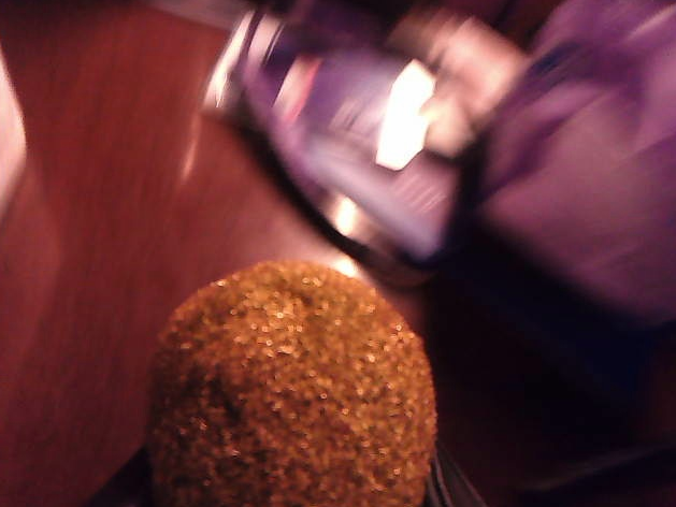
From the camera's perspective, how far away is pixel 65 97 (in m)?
0.216

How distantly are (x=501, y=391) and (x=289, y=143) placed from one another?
0.488ft

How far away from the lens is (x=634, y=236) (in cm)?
18.1

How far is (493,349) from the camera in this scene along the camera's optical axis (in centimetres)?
22.4

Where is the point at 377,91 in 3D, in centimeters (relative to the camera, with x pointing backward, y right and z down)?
(-26.0, 2.1, -8.6)

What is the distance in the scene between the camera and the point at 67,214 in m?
0.193

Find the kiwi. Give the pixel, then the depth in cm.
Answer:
(293,394), 8.2 cm

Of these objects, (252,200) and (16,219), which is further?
(252,200)

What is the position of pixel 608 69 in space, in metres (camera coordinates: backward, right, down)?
(-0.200, 0.111, -0.076)

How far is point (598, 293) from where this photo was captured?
0.699 ft

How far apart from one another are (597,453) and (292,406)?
0.628ft

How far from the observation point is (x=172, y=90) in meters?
0.235

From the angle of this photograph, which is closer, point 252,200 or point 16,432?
point 16,432

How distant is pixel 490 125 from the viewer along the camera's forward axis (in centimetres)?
23.5

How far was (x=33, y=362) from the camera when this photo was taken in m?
0.167

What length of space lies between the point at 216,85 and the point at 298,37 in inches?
2.10

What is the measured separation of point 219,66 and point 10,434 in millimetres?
183

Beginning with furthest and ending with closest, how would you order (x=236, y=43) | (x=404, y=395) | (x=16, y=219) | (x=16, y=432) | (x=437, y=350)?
(x=236, y=43), (x=437, y=350), (x=16, y=219), (x=16, y=432), (x=404, y=395)
